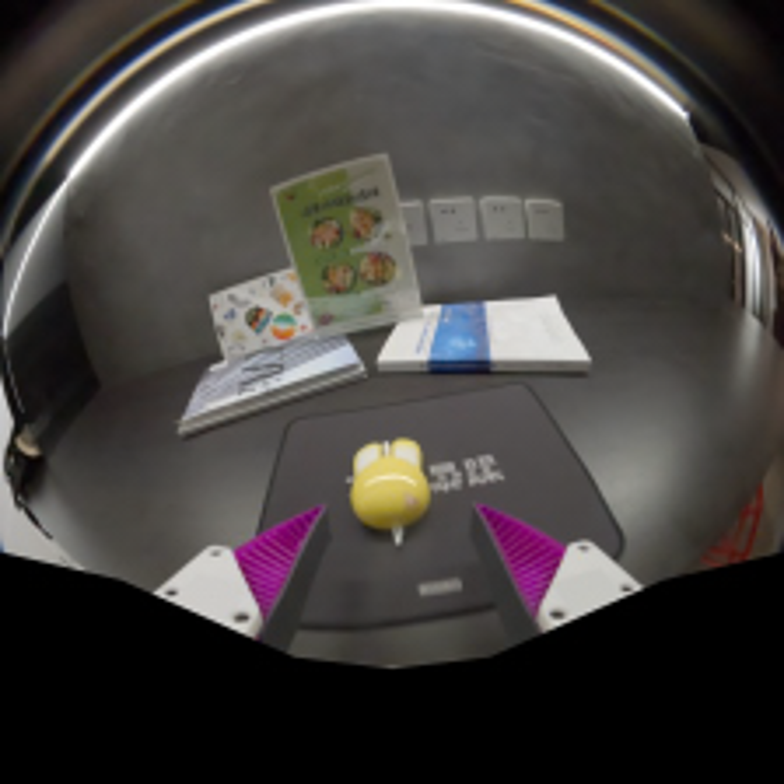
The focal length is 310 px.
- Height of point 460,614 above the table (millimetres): 0
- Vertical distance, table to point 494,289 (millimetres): 37
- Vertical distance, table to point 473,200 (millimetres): 233
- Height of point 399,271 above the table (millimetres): 114
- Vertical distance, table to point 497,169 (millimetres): 302
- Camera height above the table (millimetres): 215
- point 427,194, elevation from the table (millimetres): 252
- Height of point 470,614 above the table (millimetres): 0
